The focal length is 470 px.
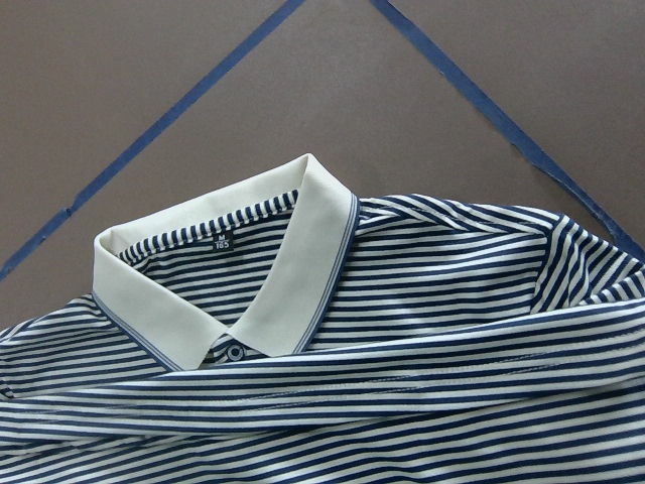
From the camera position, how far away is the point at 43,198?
355mm

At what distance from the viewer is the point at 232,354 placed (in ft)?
0.930

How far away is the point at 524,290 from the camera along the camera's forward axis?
25.2cm

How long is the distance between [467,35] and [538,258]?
146 millimetres

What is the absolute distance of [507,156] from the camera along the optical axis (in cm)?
27.4

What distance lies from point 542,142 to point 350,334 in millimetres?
158

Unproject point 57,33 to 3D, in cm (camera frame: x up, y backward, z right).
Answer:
(16.8, -37.7, -21.6)

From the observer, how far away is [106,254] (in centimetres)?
30.8

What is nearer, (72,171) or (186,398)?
(186,398)

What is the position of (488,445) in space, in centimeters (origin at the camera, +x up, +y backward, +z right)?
(-10.6, -24.0, 8.5)

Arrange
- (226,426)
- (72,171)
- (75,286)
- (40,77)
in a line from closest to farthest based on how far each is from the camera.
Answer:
(226,426)
(75,286)
(72,171)
(40,77)

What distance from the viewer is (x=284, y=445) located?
268 mm

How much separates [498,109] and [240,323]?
0.664 ft

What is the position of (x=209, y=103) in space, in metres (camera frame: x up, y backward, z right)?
(0.097, -0.331, -0.081)

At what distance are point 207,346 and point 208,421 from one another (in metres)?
0.044

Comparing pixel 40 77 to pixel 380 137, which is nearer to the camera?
pixel 380 137

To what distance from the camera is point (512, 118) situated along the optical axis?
277mm

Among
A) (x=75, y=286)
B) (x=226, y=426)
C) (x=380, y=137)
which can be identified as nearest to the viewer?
(x=226, y=426)

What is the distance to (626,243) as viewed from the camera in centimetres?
25.1

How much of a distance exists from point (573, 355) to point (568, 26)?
0.626 ft

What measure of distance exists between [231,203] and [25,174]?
0.186 metres

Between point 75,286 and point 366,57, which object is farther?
point 75,286

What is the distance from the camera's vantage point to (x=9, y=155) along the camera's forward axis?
0.370 m
